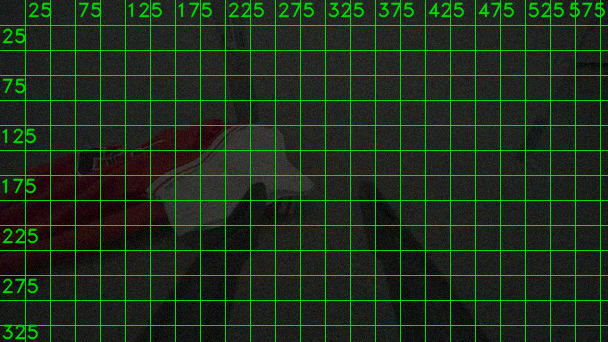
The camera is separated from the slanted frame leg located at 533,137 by 79 cm.
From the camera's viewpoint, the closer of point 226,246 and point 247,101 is point 226,246.
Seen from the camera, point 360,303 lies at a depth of 17 cm.
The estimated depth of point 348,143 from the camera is 37 cm.
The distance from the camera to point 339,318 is 17 cm.
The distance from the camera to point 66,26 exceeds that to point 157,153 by 36 cm.
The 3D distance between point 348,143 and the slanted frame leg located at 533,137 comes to 86 cm.
